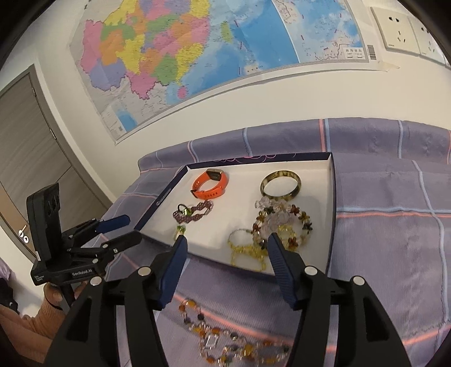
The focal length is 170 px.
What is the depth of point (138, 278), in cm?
6.7
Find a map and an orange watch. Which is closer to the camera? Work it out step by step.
Map: at (188, 50), depth ≈ 26.6 cm
Orange watch: at (216, 175), depth ≈ 31.4 cm
Comparison: 26.6 < 31.4
Closer: map
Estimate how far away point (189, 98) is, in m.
0.364
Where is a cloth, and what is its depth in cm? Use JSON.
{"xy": [370, 155], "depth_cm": 19.9}
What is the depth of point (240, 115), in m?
0.351
